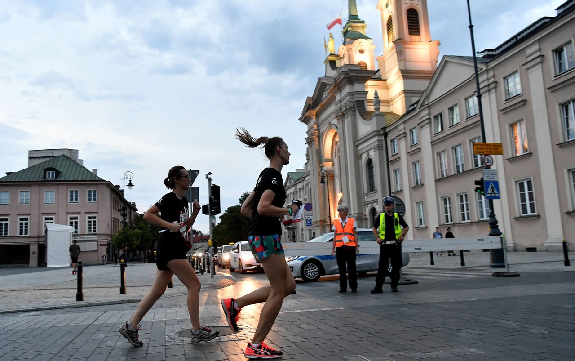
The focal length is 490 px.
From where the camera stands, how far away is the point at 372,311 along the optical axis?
7.32 meters

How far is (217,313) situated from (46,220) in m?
59.8

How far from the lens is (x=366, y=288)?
1139 cm

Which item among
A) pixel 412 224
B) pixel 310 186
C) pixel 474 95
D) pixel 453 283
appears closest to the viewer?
pixel 453 283

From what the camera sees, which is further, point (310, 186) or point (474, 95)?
point (310, 186)

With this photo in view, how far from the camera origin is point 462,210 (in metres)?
32.5

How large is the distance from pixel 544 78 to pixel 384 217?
1813 cm

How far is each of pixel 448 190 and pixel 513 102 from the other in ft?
29.8

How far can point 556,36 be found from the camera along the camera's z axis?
75.3 ft

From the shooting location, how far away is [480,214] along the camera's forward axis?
30.3m

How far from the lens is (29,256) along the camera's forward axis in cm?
6006

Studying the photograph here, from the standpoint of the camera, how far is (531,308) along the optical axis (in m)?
6.94

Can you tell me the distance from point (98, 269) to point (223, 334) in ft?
117

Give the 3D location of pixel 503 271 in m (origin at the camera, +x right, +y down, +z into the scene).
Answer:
(5.71, 2.40, 12.91)

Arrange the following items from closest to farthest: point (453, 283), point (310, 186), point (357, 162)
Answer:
1. point (453, 283)
2. point (357, 162)
3. point (310, 186)

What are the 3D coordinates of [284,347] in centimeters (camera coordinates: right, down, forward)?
(-3, 170, 496)

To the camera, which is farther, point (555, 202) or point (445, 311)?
point (555, 202)

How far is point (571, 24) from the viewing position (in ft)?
72.0

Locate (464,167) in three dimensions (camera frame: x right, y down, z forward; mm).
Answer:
(11590, -852, 31969)

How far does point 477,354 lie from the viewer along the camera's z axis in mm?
4402

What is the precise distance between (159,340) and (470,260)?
1966 cm

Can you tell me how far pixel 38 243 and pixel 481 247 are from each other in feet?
190
